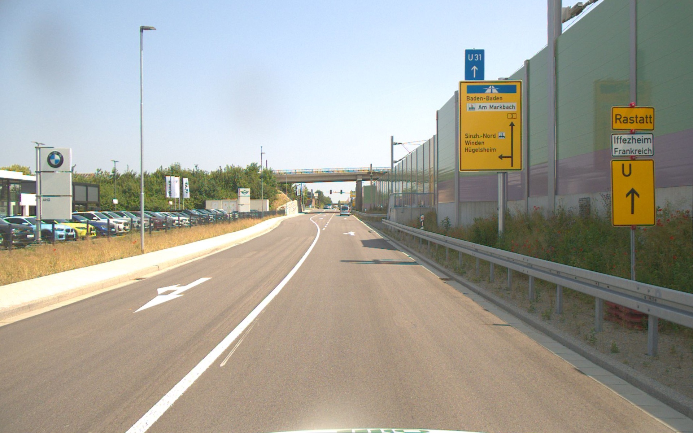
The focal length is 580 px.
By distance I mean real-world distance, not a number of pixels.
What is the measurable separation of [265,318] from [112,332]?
2.11 metres

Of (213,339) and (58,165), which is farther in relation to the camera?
(58,165)

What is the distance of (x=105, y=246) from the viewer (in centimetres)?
1862

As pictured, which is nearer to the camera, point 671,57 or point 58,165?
point 671,57

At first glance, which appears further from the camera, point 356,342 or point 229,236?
point 229,236

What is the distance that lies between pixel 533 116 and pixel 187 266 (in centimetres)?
1236

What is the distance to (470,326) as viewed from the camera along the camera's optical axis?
8.31 meters

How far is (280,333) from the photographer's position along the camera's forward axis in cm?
768

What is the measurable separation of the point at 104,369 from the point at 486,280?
359 inches

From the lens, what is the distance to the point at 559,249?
12.6 metres

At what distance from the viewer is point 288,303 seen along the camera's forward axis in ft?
33.3

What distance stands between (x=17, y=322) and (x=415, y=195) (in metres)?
34.9

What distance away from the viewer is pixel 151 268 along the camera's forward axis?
53.7ft

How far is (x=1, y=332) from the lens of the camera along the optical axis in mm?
8269

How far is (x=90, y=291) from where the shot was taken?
12.1m

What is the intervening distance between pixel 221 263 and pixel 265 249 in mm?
5905

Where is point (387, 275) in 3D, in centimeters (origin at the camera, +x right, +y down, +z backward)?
(91, 151, -1480)

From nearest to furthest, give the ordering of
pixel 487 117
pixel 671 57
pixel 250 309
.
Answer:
1. pixel 250 309
2. pixel 671 57
3. pixel 487 117

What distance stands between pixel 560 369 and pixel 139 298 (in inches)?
328

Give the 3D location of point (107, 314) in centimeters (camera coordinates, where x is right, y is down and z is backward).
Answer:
(-401, 158, -957)

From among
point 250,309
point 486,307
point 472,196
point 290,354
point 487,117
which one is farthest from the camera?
point 472,196

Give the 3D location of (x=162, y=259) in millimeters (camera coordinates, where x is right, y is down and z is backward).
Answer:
(-6181, 1440, -18969)

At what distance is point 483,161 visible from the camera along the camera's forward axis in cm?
1750
